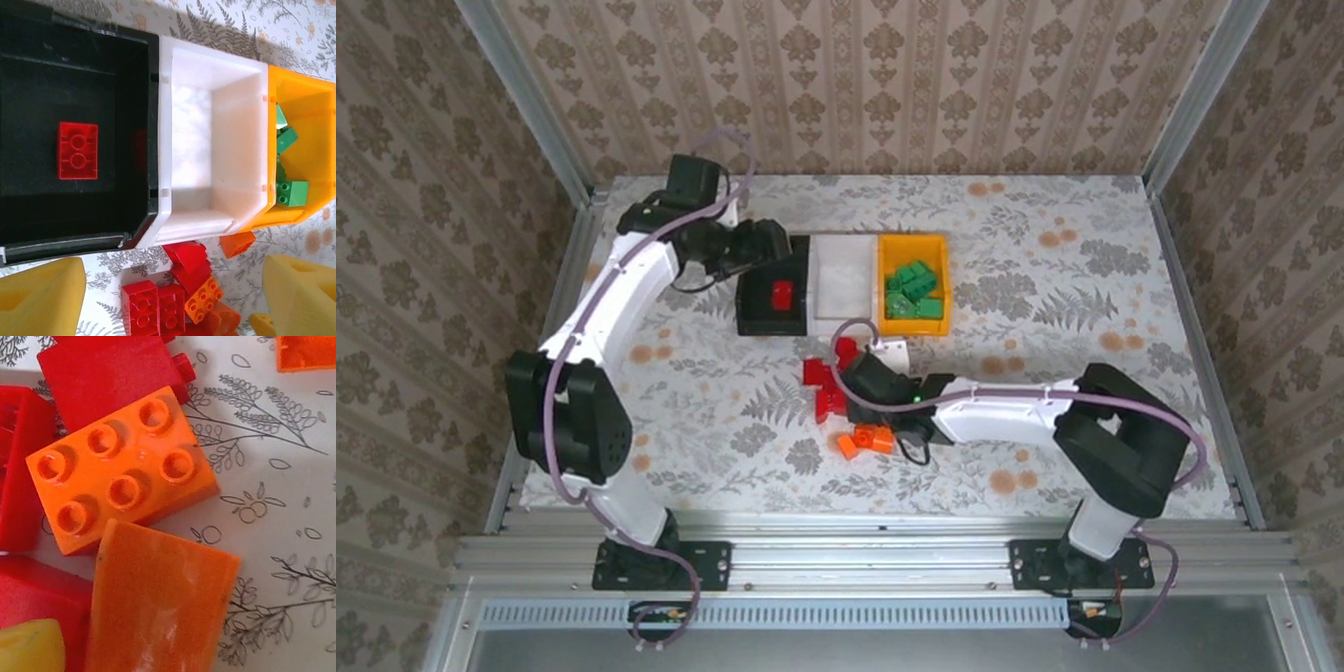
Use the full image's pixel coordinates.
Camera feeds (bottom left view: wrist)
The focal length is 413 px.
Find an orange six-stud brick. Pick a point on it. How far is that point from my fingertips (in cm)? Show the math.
Where the fingertips would meet: at (204, 636), depth ≈ 9.3 cm
Orange six-stud brick: at (122, 470), depth ≈ 11.4 cm
Ahead = object depth - fingertip depth = 11.4 - 9.3 = 2.1 cm
Right of the fingertips ≈ -2.2 cm
Down from the fingertips ≈ -3.8 cm
Straight-line distance = sqrt(ahead^2 + right^2 + down^2) = sqrt(2.1^2 + (-2.2)^2 + (-3.8)^2) = 4.9 cm
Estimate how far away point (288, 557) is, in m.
0.124
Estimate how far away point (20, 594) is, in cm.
10.1
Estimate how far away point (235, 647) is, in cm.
12.2
